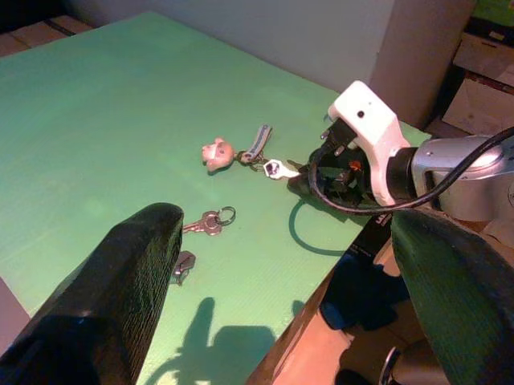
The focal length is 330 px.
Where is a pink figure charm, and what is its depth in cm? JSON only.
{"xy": [218, 154], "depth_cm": 36.9}
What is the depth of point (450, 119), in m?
0.884
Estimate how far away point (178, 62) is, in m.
0.538
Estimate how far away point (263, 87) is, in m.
0.502
